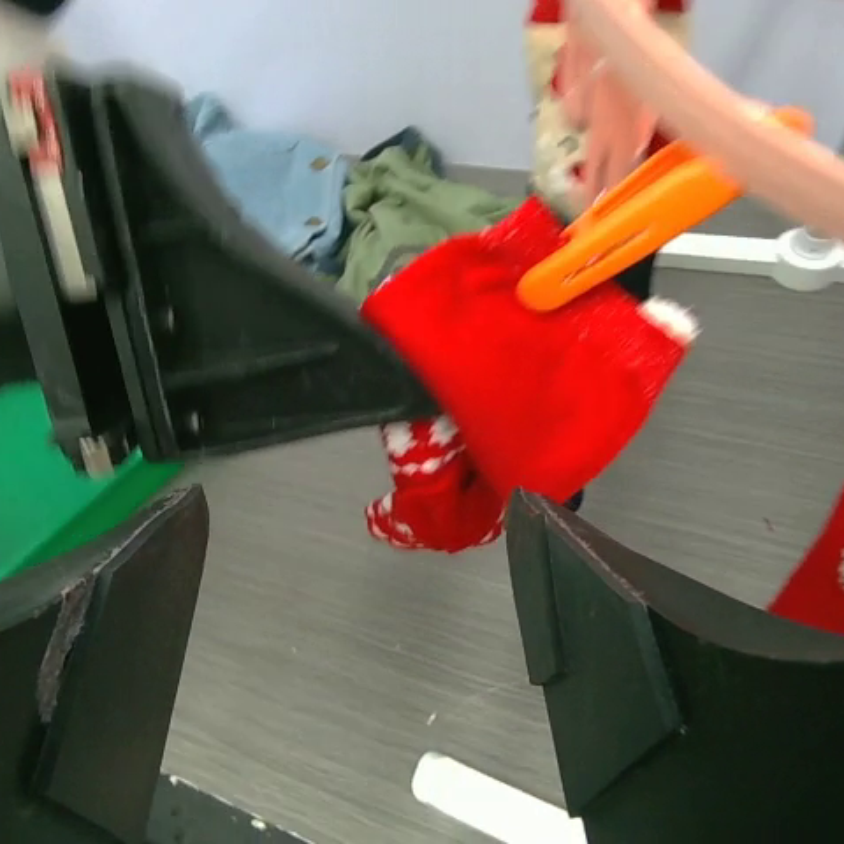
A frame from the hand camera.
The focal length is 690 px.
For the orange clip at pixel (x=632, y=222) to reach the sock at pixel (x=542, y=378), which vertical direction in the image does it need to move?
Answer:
Down.
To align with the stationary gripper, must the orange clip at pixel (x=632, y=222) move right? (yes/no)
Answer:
No.
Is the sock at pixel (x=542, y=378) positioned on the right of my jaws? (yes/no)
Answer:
Yes.
